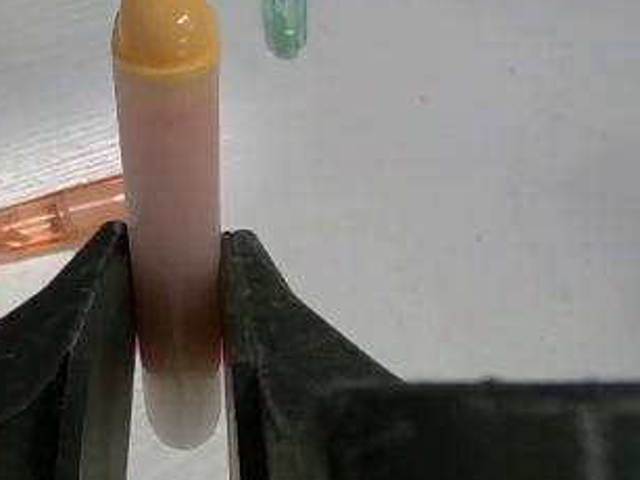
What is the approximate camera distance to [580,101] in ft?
1.91

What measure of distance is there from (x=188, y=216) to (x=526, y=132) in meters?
0.46

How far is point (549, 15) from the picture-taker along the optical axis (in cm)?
59.6

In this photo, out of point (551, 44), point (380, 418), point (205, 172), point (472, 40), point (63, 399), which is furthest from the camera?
point (551, 44)

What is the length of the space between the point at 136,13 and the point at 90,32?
1.126 feet

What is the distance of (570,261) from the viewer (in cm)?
52.9

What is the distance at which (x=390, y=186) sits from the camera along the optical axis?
18.91 inches

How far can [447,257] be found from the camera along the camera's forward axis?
48.4cm

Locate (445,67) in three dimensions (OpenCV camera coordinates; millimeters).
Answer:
(80, -111, 531)

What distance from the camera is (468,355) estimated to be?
46.9 centimetres

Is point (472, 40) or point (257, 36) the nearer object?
point (257, 36)

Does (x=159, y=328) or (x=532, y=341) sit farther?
(x=532, y=341)

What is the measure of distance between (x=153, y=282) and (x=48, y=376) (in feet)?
0.12

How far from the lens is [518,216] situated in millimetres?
520

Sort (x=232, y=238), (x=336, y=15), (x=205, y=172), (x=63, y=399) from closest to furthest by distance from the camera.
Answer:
(x=63, y=399)
(x=205, y=172)
(x=232, y=238)
(x=336, y=15)

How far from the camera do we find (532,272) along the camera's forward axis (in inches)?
20.13

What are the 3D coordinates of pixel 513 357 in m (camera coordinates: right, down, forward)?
(0.107, 0.065, 0.484)

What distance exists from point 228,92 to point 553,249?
0.23 meters

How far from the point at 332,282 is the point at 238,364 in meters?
0.35

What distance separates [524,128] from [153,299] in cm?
46.7

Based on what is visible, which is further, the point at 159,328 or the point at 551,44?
the point at 551,44

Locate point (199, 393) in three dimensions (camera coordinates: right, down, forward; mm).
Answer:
(-11, 14, 76)

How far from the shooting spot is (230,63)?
0.45m
